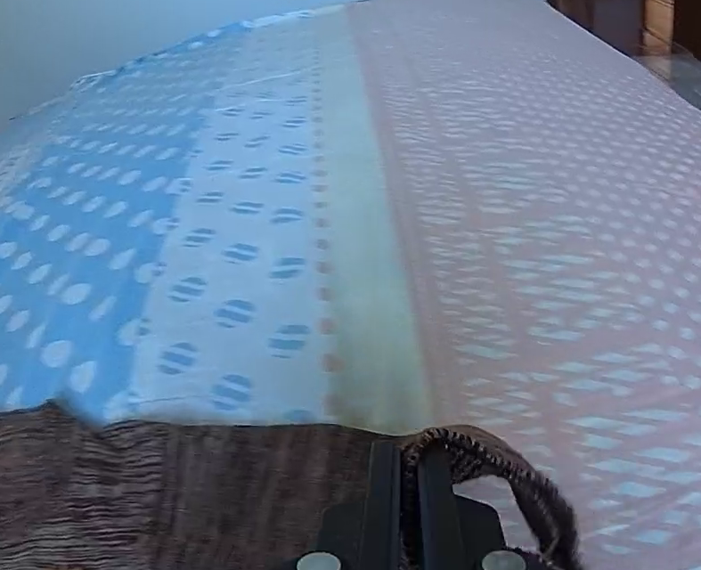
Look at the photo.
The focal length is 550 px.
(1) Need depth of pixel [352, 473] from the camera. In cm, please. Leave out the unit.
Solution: 28.8
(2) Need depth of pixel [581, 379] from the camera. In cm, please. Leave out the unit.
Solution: 30.2
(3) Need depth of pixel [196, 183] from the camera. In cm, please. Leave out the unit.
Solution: 59.1
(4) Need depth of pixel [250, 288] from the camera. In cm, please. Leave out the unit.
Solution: 43.2
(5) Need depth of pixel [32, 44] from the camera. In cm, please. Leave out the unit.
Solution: 183.4
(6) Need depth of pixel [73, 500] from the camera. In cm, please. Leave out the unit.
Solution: 30.5
